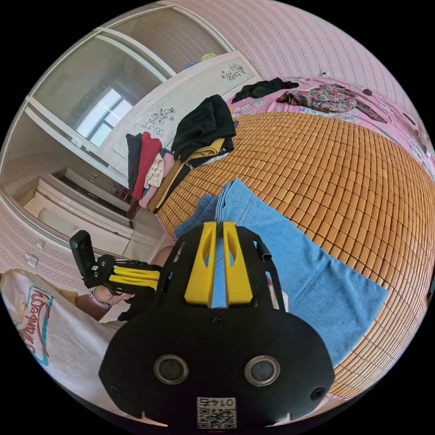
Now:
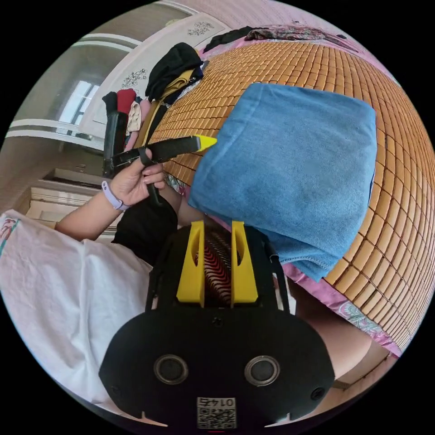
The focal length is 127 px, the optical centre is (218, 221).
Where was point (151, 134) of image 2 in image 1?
[169, 193]
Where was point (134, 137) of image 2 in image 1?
[152, 191]
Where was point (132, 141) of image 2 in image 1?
[150, 195]
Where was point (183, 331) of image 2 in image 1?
on the gripper
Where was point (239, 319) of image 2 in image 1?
on the gripper
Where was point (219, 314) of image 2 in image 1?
on the gripper
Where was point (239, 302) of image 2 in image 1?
on the gripper
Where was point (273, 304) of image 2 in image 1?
on the gripper
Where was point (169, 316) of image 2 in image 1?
on the gripper
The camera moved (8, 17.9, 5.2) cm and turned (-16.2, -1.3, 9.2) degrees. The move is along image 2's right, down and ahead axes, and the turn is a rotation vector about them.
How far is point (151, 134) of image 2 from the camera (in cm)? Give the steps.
Match in image 1: (169, 193)
Lens distortion: too large to triangulate
Depth by eye ≈ 53.3 cm
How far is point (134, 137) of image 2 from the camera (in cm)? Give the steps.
Match in image 1: (152, 191)
Lens distortion: too large to triangulate
Depth by eye ≈ 49.8 cm
